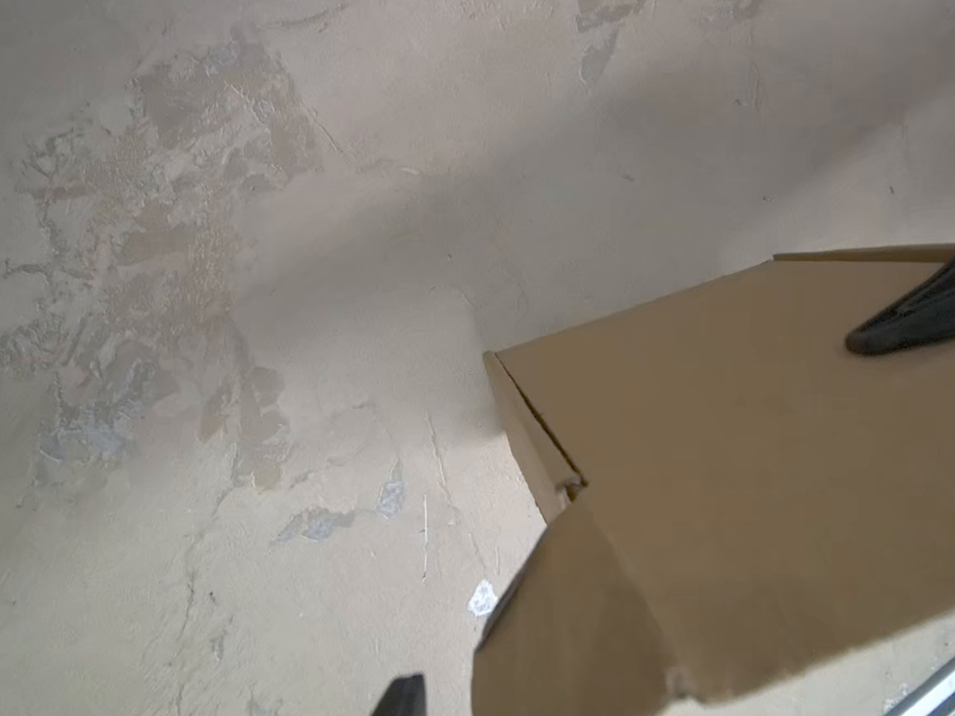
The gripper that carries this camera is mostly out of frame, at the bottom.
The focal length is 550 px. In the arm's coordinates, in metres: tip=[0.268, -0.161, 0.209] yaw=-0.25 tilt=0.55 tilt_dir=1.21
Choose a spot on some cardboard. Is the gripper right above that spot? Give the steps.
Cardboard: at (801, 493)
Going straight down, the gripper lands at: (503, 708)
Offset right in the image ≈ 0.052 m
Offset up in the image ≈ 0.034 m
Image right, in the arm's axes = (cos(yaw), sin(yaw)) = (cos(-0.25), sin(-0.25)) = (0.969, -0.247)
Image up, in the arm's axes = (-sin(yaw), cos(yaw)) = (0.247, 0.969)
Move = offset right · image right + offset up · image up = 0.052 · (0.969, -0.247) + 0.034 · (0.247, 0.969) = (0.059, 0.020) m
New position = tip + move = (0.268, -0.161) + (0.059, 0.020) = (0.327, -0.141) m
Length of the move = √(0.059² + 0.020²) = 0.062 m
Lined up (within 0.02 m)? 0.062 ≥ 0.02, so no
